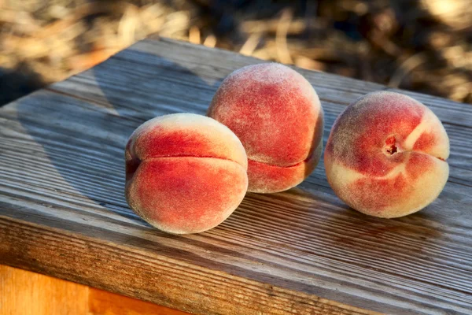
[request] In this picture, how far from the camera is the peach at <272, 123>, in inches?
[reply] Somewhere near 22.7 inches.
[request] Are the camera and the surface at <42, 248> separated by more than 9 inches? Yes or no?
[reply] Yes.
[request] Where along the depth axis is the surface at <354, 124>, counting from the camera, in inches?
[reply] 22.5 inches, roughly.
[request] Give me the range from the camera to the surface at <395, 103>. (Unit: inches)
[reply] It's 22.5 inches away.
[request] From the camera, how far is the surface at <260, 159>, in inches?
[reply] 23.1 inches.
